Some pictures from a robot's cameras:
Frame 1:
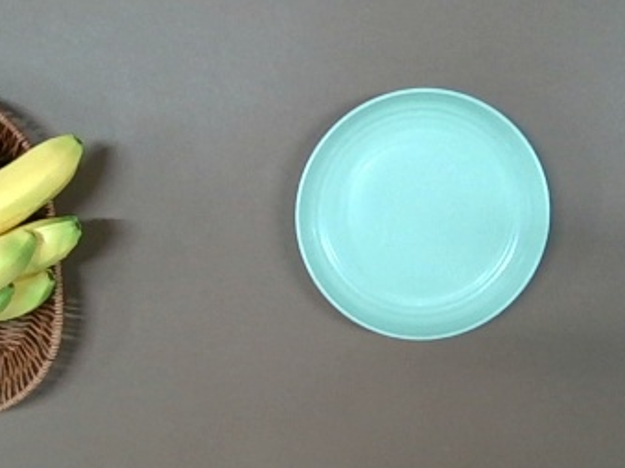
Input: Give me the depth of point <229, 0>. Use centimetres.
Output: 57.5 cm
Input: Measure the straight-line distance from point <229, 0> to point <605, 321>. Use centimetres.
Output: 40.2 cm
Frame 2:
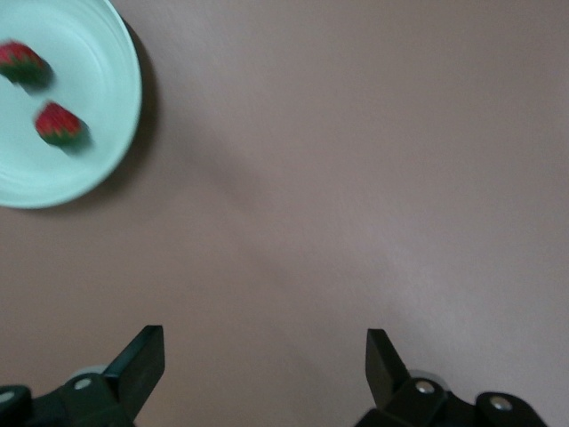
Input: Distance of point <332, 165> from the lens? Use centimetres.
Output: 31.1 cm
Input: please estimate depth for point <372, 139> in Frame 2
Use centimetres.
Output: 30.9 cm
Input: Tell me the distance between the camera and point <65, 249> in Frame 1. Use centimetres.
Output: 55.2 cm
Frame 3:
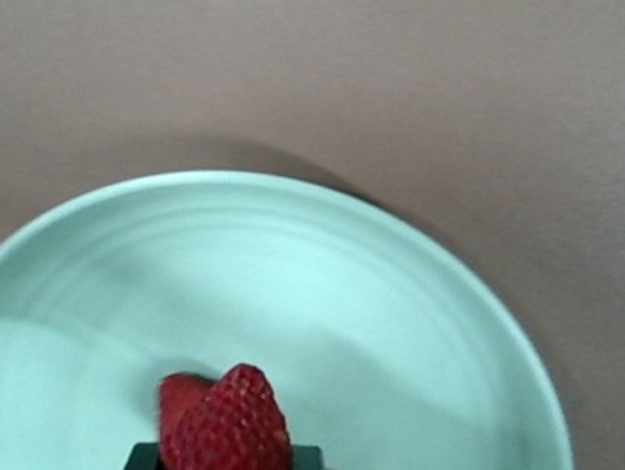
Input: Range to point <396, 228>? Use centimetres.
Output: 18.1 cm
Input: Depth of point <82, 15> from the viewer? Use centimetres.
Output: 19.6 cm
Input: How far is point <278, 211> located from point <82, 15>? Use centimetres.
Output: 8.0 cm
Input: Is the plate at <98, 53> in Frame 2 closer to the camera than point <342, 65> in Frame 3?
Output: no
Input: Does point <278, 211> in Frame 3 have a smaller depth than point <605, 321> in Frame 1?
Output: yes
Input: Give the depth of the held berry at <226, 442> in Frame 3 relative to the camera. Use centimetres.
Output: 13.9 cm
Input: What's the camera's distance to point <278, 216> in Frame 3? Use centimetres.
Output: 19.4 cm
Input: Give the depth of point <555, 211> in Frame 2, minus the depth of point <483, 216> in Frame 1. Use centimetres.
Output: -25.3 cm
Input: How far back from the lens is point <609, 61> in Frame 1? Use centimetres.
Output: 56.0 cm
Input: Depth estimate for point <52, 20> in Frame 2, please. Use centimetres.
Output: 28.4 cm
